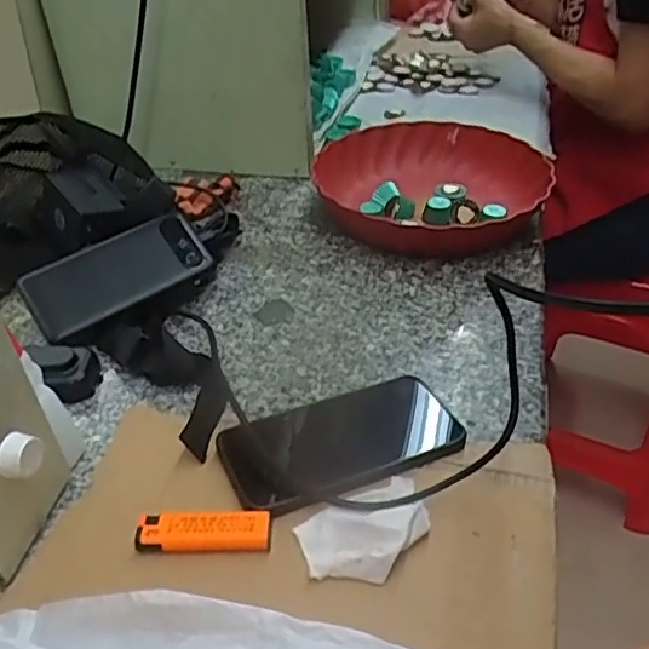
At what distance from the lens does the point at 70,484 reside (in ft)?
1.503

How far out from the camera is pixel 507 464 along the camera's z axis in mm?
456

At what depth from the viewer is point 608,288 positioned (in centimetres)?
107.5

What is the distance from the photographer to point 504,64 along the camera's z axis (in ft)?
3.500

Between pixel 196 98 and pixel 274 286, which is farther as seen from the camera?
pixel 196 98

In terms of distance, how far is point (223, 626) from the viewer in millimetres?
348

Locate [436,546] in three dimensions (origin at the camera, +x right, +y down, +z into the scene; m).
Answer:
(0.068, 0.134, 0.400)

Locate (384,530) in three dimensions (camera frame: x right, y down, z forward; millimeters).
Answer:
(35, 121, 389)

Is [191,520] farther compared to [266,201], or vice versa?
[266,201]

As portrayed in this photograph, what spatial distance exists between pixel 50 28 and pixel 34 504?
0.593 metres

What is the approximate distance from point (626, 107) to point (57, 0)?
72.2cm

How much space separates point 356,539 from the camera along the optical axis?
0.389 meters

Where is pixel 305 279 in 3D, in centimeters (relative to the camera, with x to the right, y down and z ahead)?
(-1.8, -4.3, 65.5)

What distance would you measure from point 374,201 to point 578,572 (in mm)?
937

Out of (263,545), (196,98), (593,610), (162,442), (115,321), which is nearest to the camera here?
(263,545)

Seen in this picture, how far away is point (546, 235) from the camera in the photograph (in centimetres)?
103.4

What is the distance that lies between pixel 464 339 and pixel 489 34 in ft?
2.291

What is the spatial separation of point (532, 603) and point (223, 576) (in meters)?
0.179

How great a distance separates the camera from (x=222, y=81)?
78.6 centimetres

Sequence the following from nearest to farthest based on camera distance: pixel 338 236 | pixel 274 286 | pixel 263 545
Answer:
pixel 263 545, pixel 274 286, pixel 338 236

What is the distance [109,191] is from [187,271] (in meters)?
0.129

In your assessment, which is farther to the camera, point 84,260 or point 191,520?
point 84,260

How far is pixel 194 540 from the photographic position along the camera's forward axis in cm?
39.6
